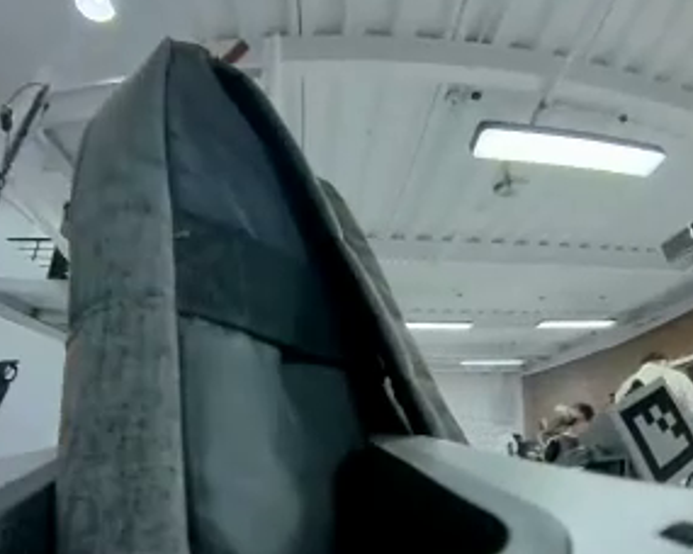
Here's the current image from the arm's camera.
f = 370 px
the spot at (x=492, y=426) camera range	5.02 m
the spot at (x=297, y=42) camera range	1.40 m
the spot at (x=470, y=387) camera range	5.14 m
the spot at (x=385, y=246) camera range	2.97 m
